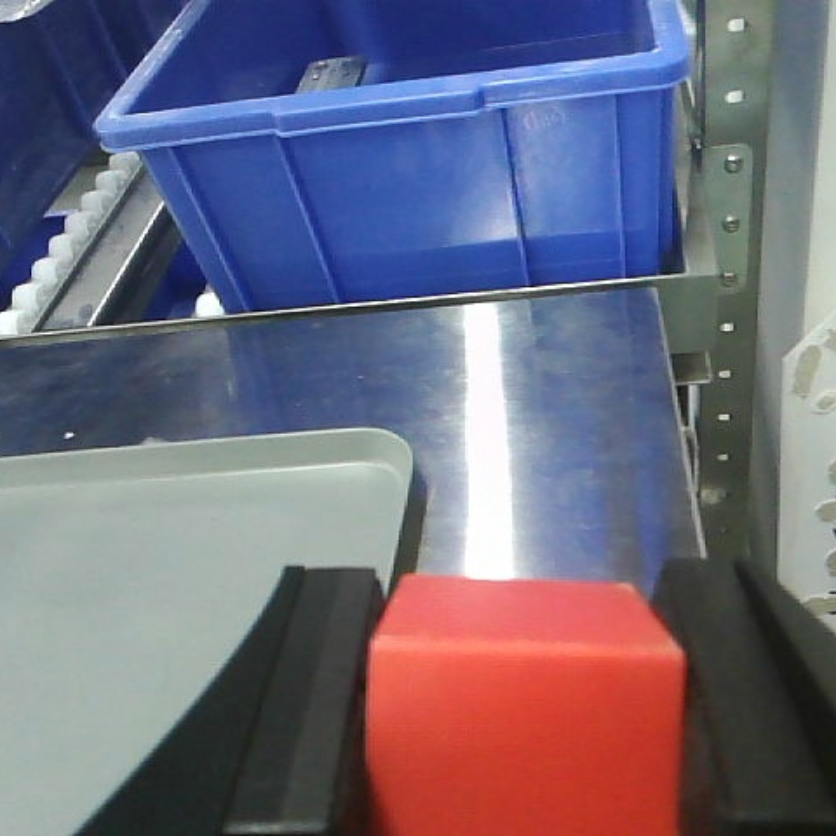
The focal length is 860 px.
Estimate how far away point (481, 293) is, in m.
0.571
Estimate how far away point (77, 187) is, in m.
0.815
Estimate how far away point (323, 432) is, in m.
0.435
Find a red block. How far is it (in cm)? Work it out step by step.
Pixel: (526, 697)
Opposite edges: (366, 705), (683, 705)
Apparent size = 683 − 366 = 317 px
Physical size ≈ 3.1 cm
Distance from the camera = focal length × physical size ÷ apparent size = 860 × 3.1 ÷ 317 = 8.4 cm
